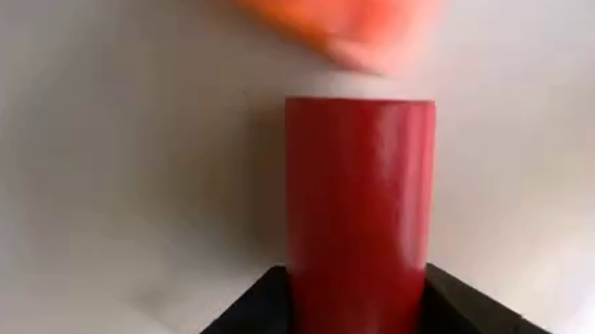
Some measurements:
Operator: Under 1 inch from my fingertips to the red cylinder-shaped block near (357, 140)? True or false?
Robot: false
